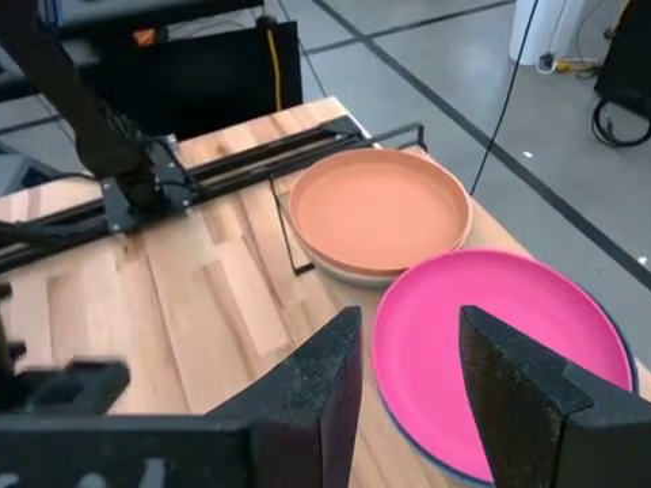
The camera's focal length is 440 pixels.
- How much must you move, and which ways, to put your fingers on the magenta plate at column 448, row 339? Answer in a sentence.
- For the tool tip to get to the magenta plate at column 448, row 339, move it 1.9 inches to the right, 5.6 inches down and 8.3 inches forward.
